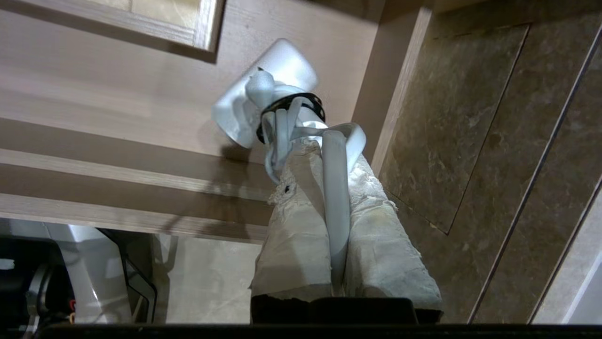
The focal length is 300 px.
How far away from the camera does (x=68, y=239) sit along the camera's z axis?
1.701ft

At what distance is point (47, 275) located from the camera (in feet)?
1.92

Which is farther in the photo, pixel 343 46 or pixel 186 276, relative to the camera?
pixel 186 276

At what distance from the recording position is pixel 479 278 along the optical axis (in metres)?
0.38

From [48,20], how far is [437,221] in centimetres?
62.4

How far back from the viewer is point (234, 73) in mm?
485

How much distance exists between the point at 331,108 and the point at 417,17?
0.19 metres

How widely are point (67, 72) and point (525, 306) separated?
2.147 ft

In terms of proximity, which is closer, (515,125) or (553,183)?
(553,183)

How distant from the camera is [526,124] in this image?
356 millimetres

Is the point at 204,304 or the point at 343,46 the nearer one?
the point at 343,46

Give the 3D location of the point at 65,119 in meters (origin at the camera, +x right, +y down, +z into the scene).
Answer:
(-0.355, -0.074, 0.452)

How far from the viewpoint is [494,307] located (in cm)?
35.5

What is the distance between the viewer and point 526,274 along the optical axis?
0.33 meters

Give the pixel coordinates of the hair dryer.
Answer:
(264, 98)

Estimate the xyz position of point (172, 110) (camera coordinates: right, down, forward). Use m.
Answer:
(-0.205, -0.092, 0.481)

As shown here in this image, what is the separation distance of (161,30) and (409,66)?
31.6 cm

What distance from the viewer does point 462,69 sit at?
1.539 ft
